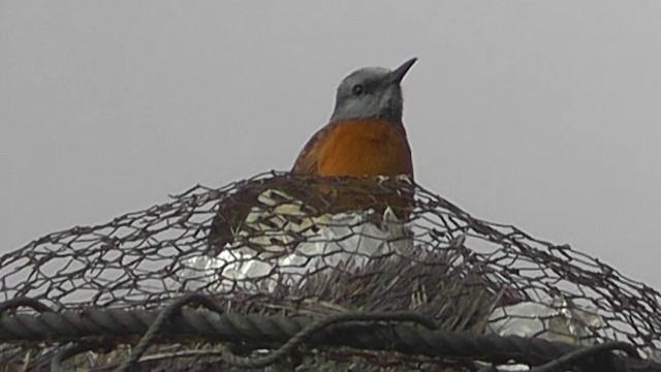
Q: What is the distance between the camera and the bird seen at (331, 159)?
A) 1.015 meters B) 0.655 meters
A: A
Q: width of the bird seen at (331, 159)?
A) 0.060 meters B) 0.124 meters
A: A
